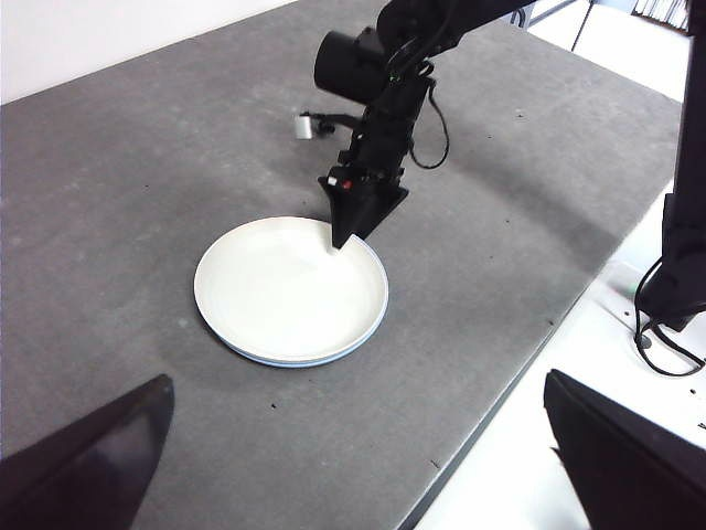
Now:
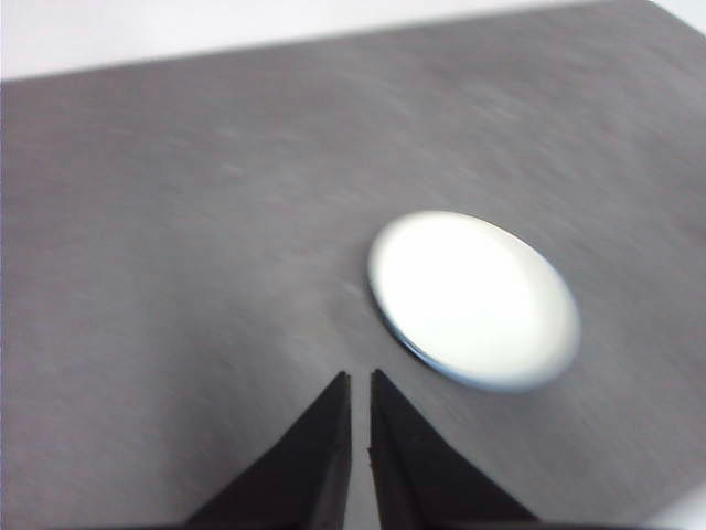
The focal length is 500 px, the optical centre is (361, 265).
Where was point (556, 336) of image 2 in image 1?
[381, 297]
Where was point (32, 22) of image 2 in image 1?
out of view
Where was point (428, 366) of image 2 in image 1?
[277, 366]
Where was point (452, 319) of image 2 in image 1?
[288, 315]
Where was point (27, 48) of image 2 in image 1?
out of view
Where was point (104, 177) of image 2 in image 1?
out of view
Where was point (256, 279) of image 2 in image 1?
[74, 347]
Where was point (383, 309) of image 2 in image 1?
[219, 330]
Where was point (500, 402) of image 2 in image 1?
[350, 374]
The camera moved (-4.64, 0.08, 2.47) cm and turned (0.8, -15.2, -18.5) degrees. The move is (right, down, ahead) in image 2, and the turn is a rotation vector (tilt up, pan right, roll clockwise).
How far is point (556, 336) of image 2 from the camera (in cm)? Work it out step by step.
Match in image 1: (381, 297)
Lens distortion: small
Corrected for the turn = (381, 297) rotated by (-0.8, 15.2, 18.5) degrees = (503, 332)
Disparity in x = 503 − 556 = -53 px
Pixels from centre = 503 − 361 = 142 px
Depth = (focal length × move right − pixels from centre × move ahead) ÷ disparity = (500 × (-4.64) − 142 × 2.47) ÷ (-53) = (-2320 − 350.74) ÷ (-53) = -2670.74 ÷ (-53) = 50.4 cm
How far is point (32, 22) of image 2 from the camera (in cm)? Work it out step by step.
Match in image 1: out of view, so can't triangulate
Estimated depth ≈ 65.6 cm
